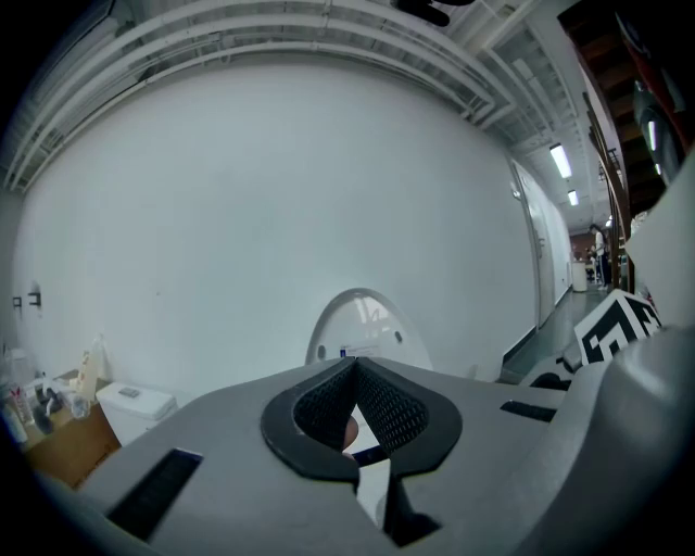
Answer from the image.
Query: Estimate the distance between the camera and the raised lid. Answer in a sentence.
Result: From the viewpoint of this photo, the raised lid is 54.1 centimeters away.
